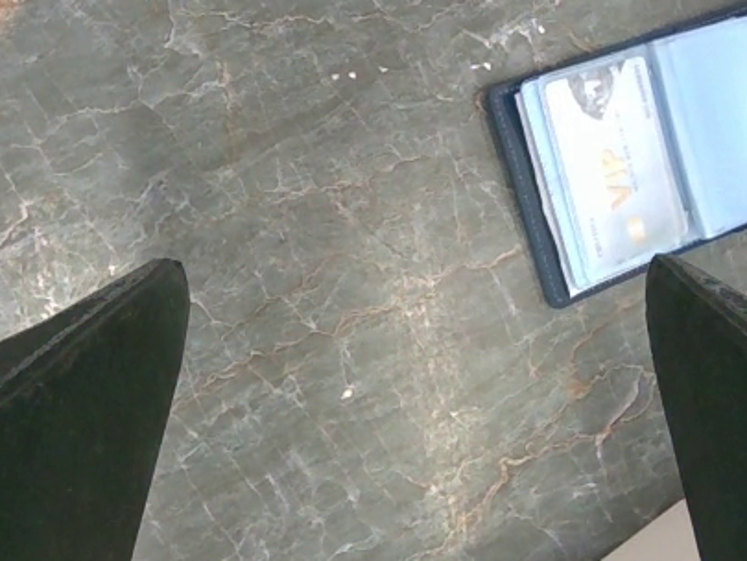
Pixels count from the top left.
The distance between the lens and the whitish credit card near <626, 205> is 36.1 cm.
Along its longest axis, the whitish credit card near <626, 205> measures 9.2 cm.
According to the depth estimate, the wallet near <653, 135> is 36.5 cm from the camera.
